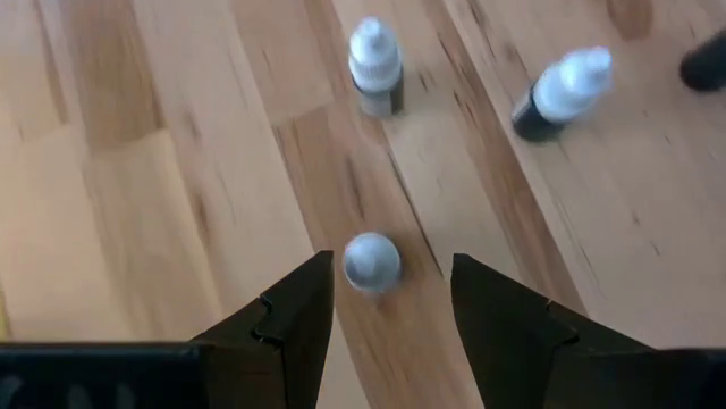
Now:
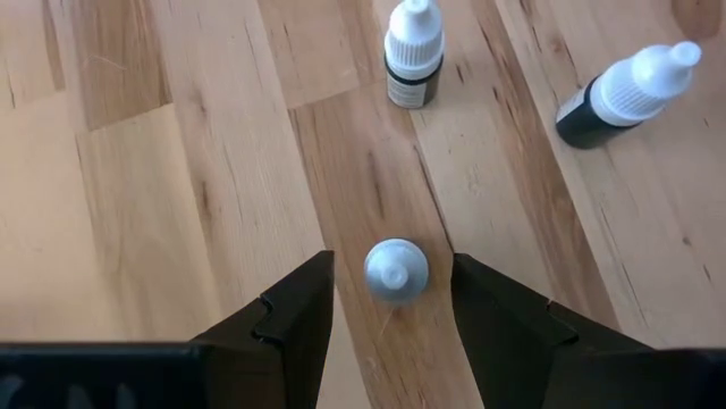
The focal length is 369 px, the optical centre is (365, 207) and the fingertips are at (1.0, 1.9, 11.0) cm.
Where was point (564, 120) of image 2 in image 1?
[517, 119]
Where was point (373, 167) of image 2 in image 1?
[352, 173]
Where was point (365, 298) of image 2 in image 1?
[351, 289]
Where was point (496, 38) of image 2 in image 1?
[454, 49]
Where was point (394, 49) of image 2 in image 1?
[357, 68]
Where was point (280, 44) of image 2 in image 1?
[260, 68]
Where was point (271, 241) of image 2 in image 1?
[264, 245]
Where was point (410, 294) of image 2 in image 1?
[387, 283]
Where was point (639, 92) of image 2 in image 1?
[569, 92]
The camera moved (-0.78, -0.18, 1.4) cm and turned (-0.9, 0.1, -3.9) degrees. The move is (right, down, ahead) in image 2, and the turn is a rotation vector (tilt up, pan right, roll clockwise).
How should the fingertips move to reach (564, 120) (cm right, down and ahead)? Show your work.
In image 1: (517, 119)
Lens distortion: small
Without the rotation = (517, 119) rotated by (0.9, -0.1, 3.9) degrees = (523, 123)
Disparity in x = 523 − 564 = -41 px
Pixels from centre = 523 − 365 = 158 px
Depth = (focal length × move right − pixels from centre × move ahead) ÷ disparity = (369 × (-0.78) − 158 × 1.4) ÷ (-41) = (-287.82 − 221.2) ÷ (-41) = -509.02 ÷ (-41) = 12.4 cm
Right of the camera = (x − centre x) × depth ÷ focal length = (564 − 365) × 12.4 ÷ 369 = 6.7 cm
Down from the camera = (y − centre y) × depth ÷ focal length = (120 − 207) × 12.4 ÷ 369 = -2.9 cm
Offset = (right, down, depth) − fingertips = (6.7, -2.9, 12.4) − (1.0, 1.9, 11.0) = (5.7, -4.8, 1.4) cm
Would the fingertips close on that exact spot? no
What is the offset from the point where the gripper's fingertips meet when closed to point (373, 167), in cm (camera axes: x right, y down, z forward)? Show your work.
In image 1: (352, 173)
Lens distortion: small
Without the rotation = (352, 173) rotated by (0.9, -0.1, 3.9) degrees = (354, 166)
Disparity in x = 354 − 373 = -19 px
Pixels from centre = 354 − 365 = -11 px
Depth = (focal length × move right − pixels from centre × move ahead) ÷ disparity = (369 × (-0.78) − (-11) × 1.4) ÷ (-19) = (-287.82 − (-15.4)) ÷ (-19) = -272.42 ÷ (-19) = 14.3 cm
Right of the camera = (x − centre x) × depth ÷ focal length = (373 − 365) × 14.3 ÷ 369 = 0.3 cm
Down from the camera = (y − centre y) × depth ÷ focal length = (167 − 207) × 14.3 ÷ 369 = -1.6 cm
Offset = (right, down, depth) − fingertips = (0.3, -1.6, 14.3) − (1.0, 1.9, 11.0) = (-0.7, -3.5, 3.3) cm
Would the fingertips close on that exact spot? no
